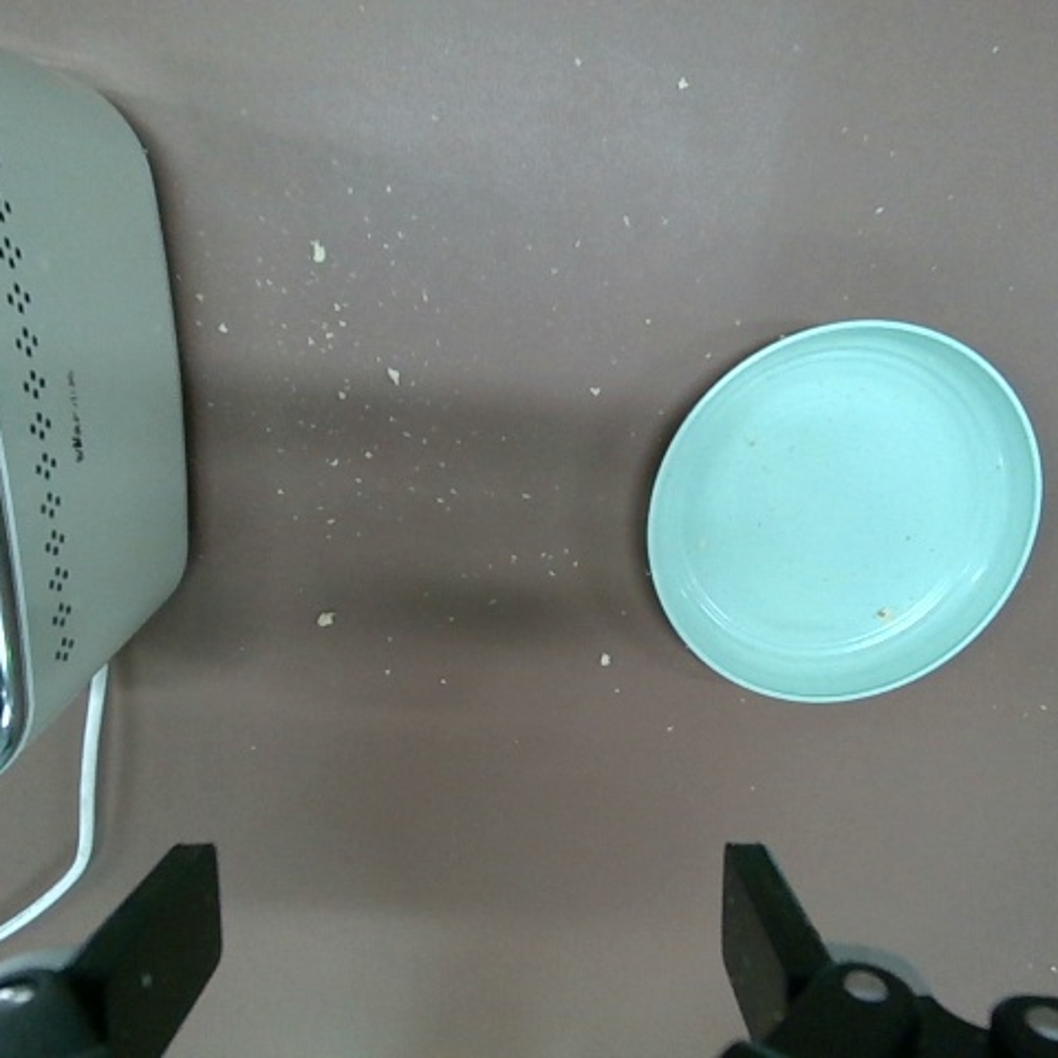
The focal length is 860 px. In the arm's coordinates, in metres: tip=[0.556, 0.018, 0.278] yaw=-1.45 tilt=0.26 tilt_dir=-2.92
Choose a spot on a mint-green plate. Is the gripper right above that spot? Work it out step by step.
Mint-green plate: at (845, 512)
Where the gripper would land: (491, 471)
Gap right in the image ~ 0.182 m
Gap up in the image ~ -0.025 m
Image right, in the arm's axes = (cos(yaw), sin(yaw)) = (cos(-1.45), sin(-1.45)) = (0.121, -0.993)
Image up, in the arm's axes = (-sin(yaw), cos(yaw)) = (0.993, 0.121)
Move = gap right * image right + gap up * image up = 0.182 * (0.121, -0.993) + (-0.025) * (0.993, 0.121) = (-0.003, -0.184) m
Goal = tip + move = (0.556, 0.018) + (-0.003, -0.184) = (0.553, -0.166) m
Length of the move = sqrt((-0.003)**2 + (-0.184)**2) = 0.184 m
Lined up (within 0.02 m)? 0.184 >= 0.02, so no
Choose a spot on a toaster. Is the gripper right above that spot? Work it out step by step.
Toaster: at (3, 474)
Where the gripper would land: (491, 471)
Gap right in the image ~ -0.141 m
Gap up in the image ~ 0.049 m
Image right, in the arm's axes = (cos(yaw), sin(yaw)) = (cos(-1.45), sin(-1.45)) = (0.121, -0.993)
Image up, in the arm's axes = (-sin(yaw), cos(yaw)) = (0.993, 0.121)
Move = gap right * image right + gap up * image up = -0.141 * (0.121, -0.993) + 0.049 * (0.993, 0.121) = (0.032, 0.146) m
Goal = tip + move = (0.556, 0.018) + (0.032, 0.146) = (0.588, 0.164) m
Length of the move = sqrt(0.032**2 + 0.146**2) = 0.149 m
Lined up (within 0.02 m)? 0.149 >= 0.02, so no
